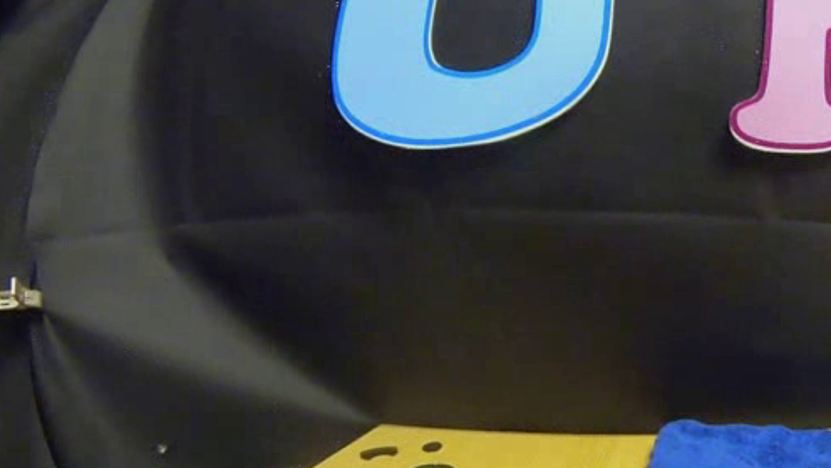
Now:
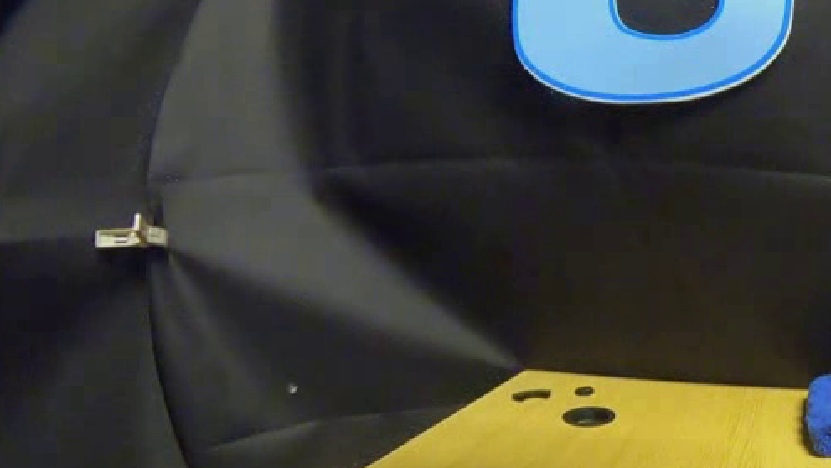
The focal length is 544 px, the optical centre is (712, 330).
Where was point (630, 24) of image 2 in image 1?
[444, 62]
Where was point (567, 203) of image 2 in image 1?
[391, 255]
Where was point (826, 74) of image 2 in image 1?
[651, 100]
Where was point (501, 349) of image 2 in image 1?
[353, 405]
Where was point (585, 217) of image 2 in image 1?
[409, 268]
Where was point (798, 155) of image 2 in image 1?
[618, 191]
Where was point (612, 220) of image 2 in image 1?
[435, 270]
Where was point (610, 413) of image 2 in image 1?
out of view
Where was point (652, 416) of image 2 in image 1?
out of view
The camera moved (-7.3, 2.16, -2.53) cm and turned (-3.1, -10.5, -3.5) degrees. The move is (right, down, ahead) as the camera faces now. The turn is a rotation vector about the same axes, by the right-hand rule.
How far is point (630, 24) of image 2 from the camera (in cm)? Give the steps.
Same point in image 1: (444, 62)
Lens distortion: too large to triangulate
Depth by eye ≈ 44.2 cm
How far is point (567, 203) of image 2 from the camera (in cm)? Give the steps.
Same point in image 1: (391, 255)
Lens distortion: too large to triangulate
Depth by eye ≈ 55.1 cm
